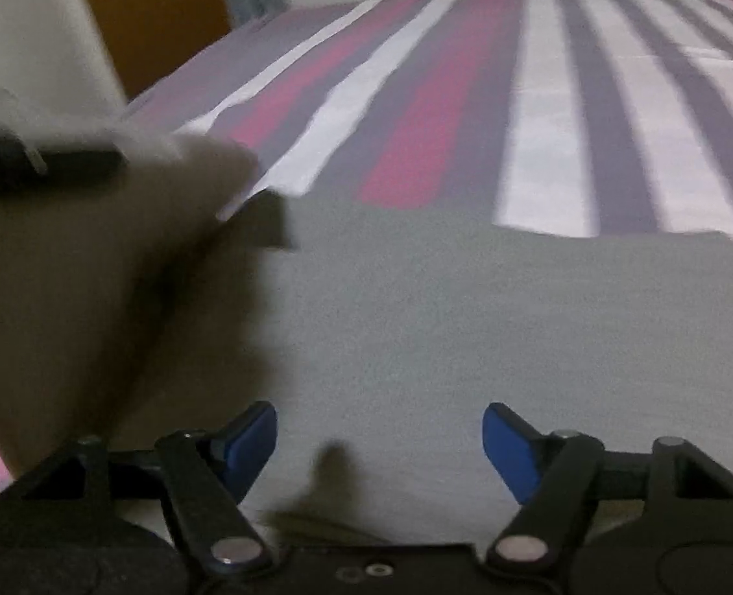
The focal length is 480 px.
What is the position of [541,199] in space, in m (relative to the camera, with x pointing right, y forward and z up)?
(0.112, 0.284, 0.063)

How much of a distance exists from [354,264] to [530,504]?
0.693ft

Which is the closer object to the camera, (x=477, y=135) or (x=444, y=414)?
(x=444, y=414)

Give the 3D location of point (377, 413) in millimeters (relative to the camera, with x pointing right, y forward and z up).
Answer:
(4, 197, -50)

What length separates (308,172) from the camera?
1.253 ft

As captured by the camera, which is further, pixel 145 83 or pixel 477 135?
pixel 145 83

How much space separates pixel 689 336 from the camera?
0.179m

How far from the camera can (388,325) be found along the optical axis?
0.230 meters

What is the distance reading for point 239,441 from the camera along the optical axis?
0.103 m

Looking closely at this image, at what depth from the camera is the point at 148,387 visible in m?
0.239

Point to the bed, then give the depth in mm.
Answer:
(588, 72), 422 mm

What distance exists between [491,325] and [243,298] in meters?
0.142

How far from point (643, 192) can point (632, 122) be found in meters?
0.110

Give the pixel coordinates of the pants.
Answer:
(497, 325)

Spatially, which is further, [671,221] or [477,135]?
[477,135]

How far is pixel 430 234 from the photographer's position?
0.886ft

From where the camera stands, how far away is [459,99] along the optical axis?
42.5 centimetres

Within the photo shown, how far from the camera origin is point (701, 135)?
0.297 m

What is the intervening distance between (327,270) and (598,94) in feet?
1.046
